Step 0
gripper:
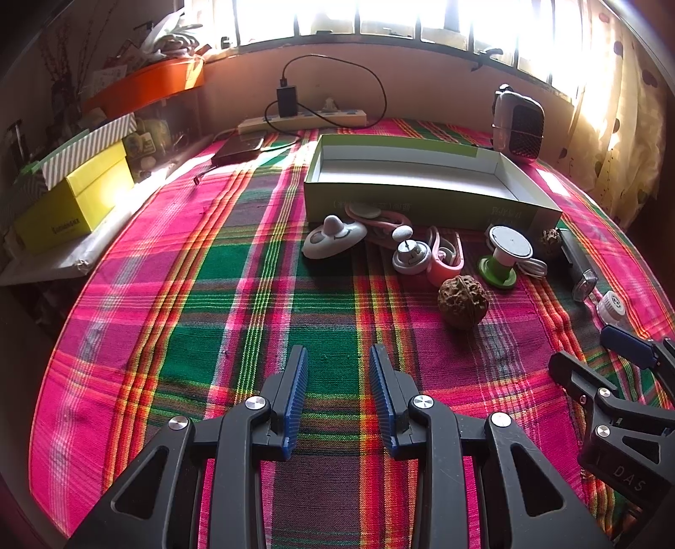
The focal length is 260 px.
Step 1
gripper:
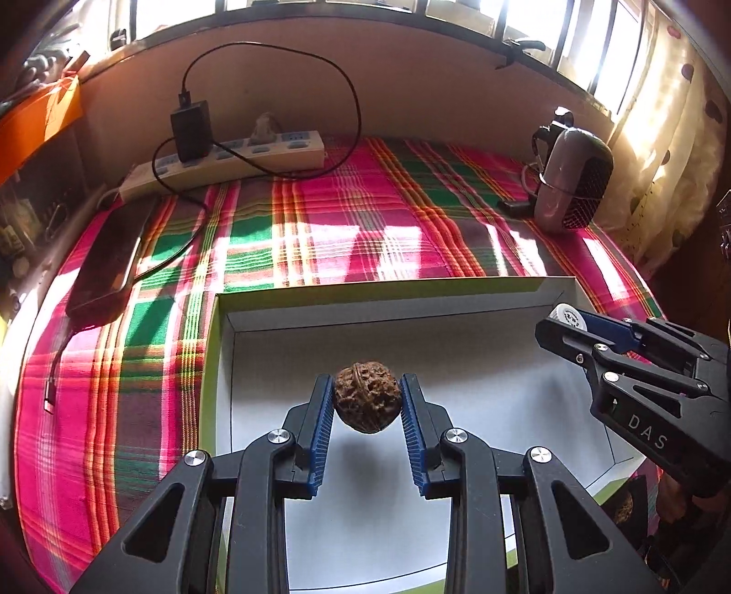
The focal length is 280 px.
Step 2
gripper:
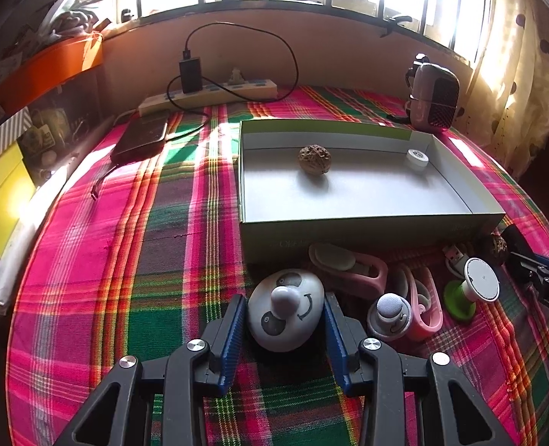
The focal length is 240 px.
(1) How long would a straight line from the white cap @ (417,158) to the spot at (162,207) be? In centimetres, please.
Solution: around 25.9 cm
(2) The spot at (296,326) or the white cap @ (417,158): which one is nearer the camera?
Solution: the spot at (296,326)
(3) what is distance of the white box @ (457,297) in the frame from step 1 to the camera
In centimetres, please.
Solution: around 16.3 cm
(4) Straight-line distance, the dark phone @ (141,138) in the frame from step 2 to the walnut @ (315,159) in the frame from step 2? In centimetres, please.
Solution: around 22.0 cm
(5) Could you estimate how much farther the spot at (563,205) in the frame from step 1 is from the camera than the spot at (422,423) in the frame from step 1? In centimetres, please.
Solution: around 14.4 cm
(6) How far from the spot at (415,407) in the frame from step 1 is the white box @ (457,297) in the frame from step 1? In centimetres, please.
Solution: around 8.9 cm
